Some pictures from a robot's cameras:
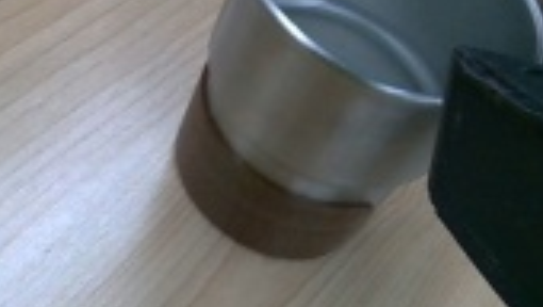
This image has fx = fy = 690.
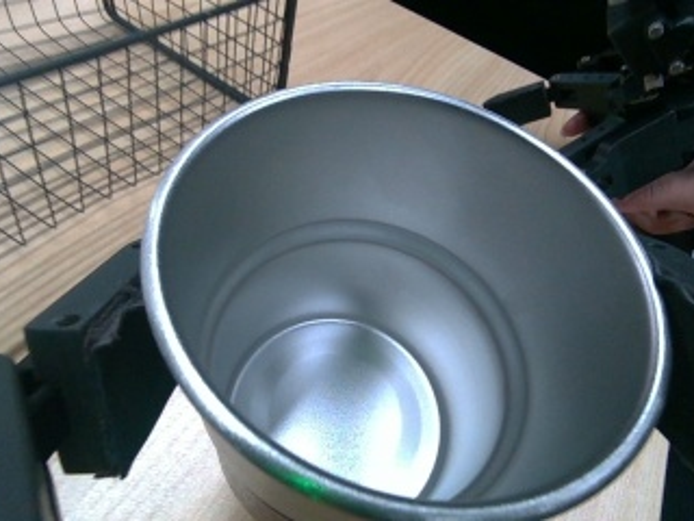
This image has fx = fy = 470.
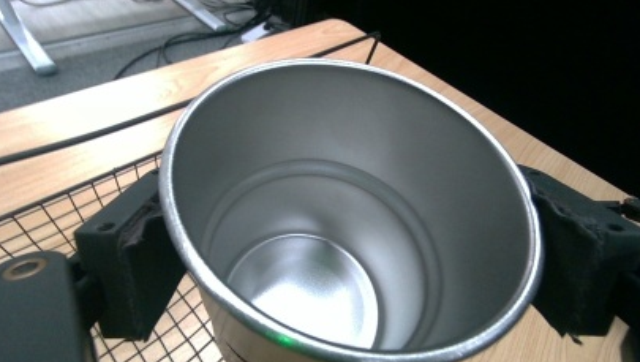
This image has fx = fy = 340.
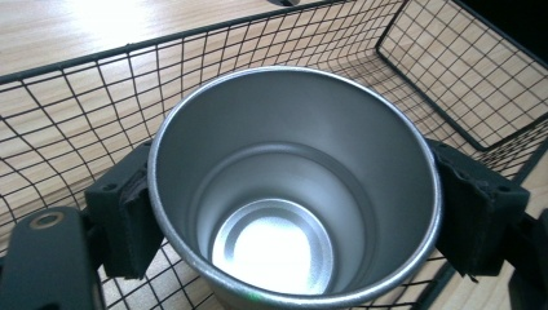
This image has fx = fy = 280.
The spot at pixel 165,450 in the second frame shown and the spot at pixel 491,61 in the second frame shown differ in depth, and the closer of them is the spot at pixel 165,450 in the second frame shown.
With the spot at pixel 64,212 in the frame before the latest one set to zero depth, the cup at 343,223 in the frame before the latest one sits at -14.2 cm.
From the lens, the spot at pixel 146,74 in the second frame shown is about 28.2 cm away.
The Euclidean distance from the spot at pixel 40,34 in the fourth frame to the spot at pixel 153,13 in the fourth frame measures 8.8 cm.
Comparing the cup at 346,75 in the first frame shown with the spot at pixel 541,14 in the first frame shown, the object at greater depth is the spot at pixel 541,14 in the first frame shown.
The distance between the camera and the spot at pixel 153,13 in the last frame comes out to 25.4 cm.
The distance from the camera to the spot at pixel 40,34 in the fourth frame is 21.4 cm.
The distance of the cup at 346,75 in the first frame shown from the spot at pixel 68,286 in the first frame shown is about 9.6 cm.
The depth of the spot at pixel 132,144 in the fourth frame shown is 17.6 cm.
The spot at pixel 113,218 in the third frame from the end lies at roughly 21.5 cm from the camera.
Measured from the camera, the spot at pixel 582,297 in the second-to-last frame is 6.7 cm away.
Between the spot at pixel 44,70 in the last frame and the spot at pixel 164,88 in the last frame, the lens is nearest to the spot at pixel 44,70 in the last frame.
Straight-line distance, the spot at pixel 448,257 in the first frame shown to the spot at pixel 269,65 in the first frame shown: 11.1 cm.
